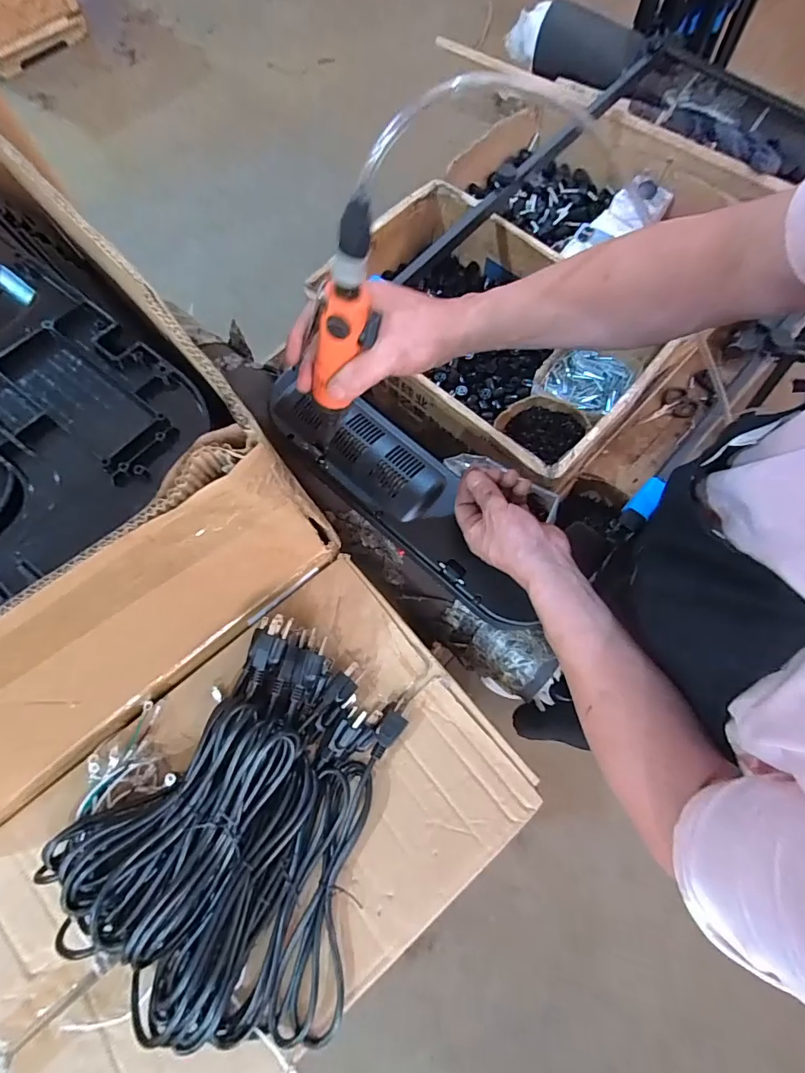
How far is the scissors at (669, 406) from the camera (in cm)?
94.2
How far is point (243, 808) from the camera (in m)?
0.433
